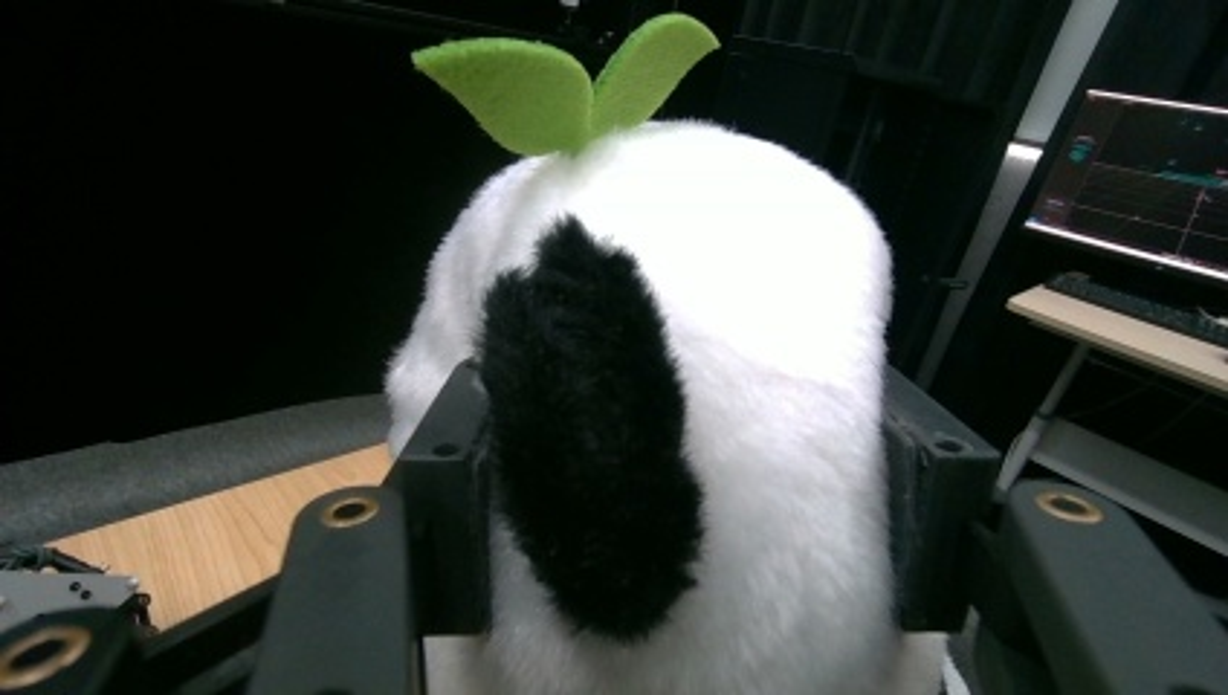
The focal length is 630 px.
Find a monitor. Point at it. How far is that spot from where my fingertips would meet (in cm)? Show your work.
Where the fingertips would meet: at (662, 384), depth ≈ 11.2 cm
Monitor: at (1151, 180), depth ≈ 140.8 cm
Forward = object depth − fingertip depth = 140.8 − 11.2 = 129.6 cm
Right of the fingertips ≈ 120.3 cm
Down from the fingertips ≈ -38.1 cm
Straight-line distance = √(forward² + right² + down²) = √(129.6² + 120.3² + (-38.1)²) = 180.9 cm
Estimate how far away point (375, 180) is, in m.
1.345
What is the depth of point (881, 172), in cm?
187.2
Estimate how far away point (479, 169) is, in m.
1.450
